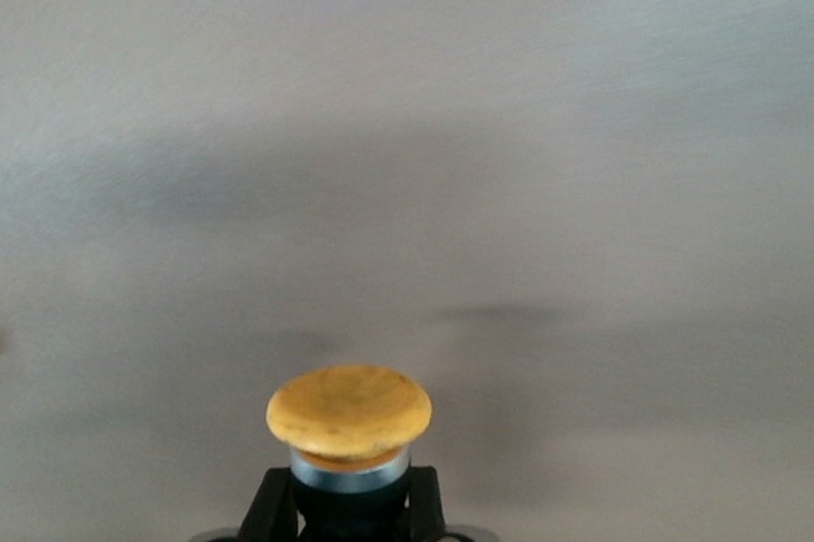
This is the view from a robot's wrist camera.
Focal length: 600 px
### the depth at the yellow-capped button?
Roughly 133 mm.

### check: width of the yellow-capped button < 20 mm?
Nope.

